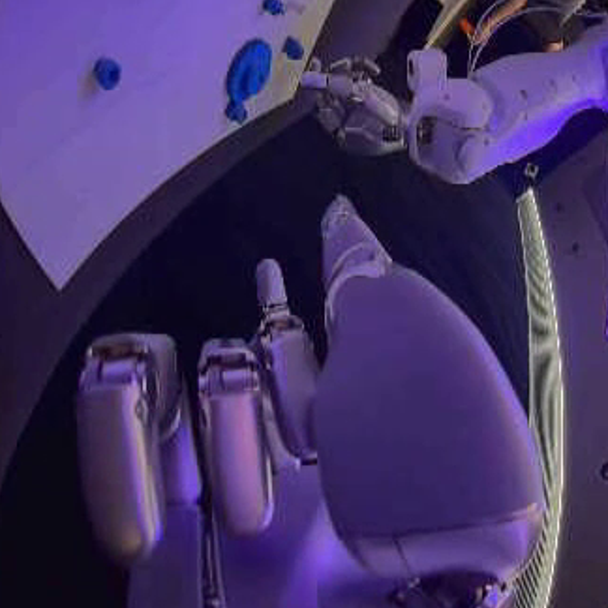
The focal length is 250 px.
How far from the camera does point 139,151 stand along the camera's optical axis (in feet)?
0.601

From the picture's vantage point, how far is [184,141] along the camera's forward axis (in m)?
0.231

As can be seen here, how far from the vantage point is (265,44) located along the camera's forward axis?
0.219m

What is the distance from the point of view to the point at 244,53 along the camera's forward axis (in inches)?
8.15

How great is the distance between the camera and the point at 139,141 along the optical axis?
0.176 metres

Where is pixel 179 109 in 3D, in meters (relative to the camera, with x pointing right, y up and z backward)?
(-0.118, 0.140, -0.194)

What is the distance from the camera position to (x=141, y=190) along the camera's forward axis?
0.216 metres

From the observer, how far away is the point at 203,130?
248 mm

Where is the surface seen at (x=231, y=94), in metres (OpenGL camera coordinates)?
(-0.083, 0.178, -0.235)

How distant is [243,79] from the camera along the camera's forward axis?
0.749ft

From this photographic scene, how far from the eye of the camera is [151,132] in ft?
0.597
